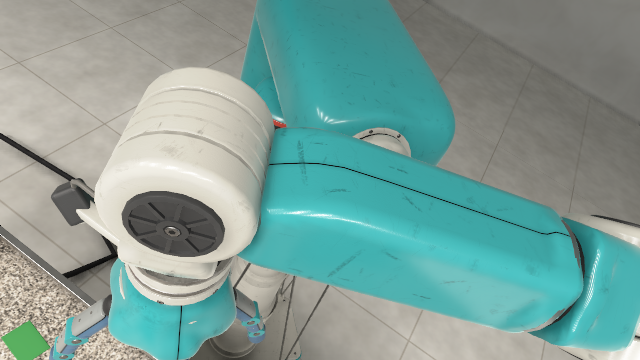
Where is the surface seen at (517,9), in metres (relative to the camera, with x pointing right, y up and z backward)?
(1.813, 1.565, -4.173)

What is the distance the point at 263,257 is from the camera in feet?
0.687

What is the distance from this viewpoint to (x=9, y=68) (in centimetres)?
233.0

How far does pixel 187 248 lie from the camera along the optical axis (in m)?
0.197

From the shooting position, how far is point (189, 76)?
201 millimetres

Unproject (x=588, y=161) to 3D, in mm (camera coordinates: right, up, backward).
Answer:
(2064, 142, -3495)

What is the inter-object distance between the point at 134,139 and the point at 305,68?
466mm

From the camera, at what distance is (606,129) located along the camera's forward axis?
155.12 inches

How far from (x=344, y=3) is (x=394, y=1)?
153.12 inches

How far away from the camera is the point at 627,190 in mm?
3394

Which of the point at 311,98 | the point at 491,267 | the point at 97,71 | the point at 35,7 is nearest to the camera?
the point at 491,267

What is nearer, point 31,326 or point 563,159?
point 31,326

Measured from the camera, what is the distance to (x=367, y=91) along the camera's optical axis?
61.3 centimetres

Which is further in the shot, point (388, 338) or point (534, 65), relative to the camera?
point (534, 65)

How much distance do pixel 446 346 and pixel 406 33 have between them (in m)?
1.685

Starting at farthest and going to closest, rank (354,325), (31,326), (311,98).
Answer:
(354,325) > (31,326) > (311,98)

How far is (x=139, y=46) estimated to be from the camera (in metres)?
2.756

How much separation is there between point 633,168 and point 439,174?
4.199 meters

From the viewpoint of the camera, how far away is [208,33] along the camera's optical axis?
3062 millimetres

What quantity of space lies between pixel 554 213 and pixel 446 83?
3561mm

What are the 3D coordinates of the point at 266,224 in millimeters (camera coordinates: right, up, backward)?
(-23, -19, -192)

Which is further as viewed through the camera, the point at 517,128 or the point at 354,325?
the point at 517,128

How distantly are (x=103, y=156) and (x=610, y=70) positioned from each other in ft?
13.756
